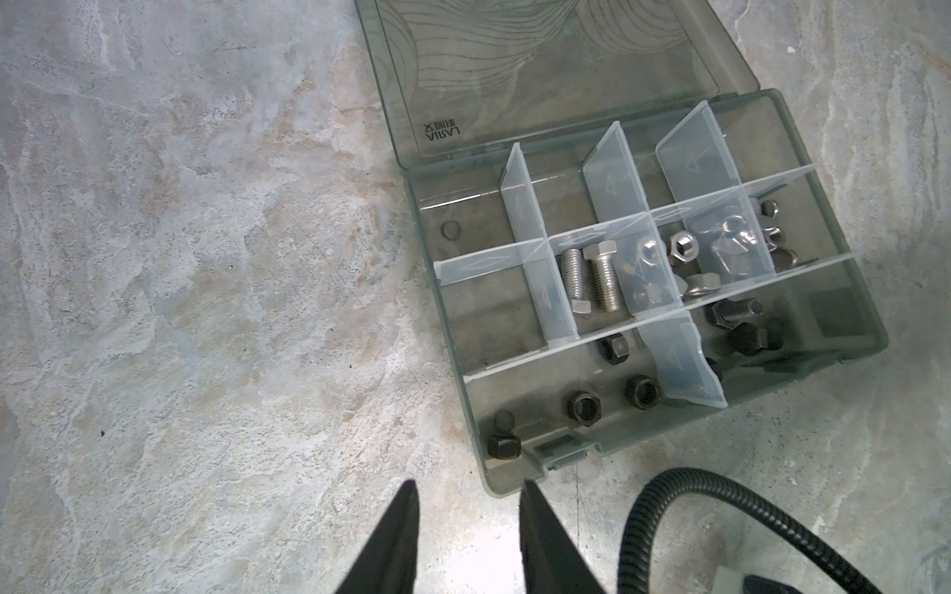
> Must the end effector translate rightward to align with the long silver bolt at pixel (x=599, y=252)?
Yes
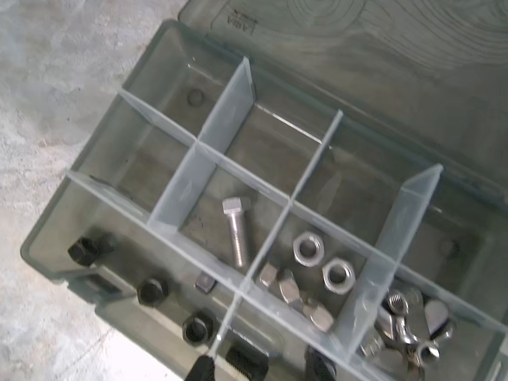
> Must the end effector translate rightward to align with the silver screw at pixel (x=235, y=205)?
No
